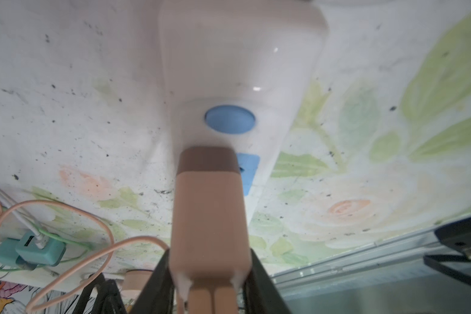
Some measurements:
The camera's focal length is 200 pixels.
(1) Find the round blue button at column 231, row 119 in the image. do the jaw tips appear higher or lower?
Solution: lower
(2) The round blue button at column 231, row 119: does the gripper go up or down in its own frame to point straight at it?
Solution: up
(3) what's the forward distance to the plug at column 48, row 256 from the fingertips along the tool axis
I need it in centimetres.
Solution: 10.8 cm
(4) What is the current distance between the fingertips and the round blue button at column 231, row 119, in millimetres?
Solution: 61 mm
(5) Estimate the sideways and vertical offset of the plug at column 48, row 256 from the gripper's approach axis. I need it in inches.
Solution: left 7.8 in / down 5.7 in
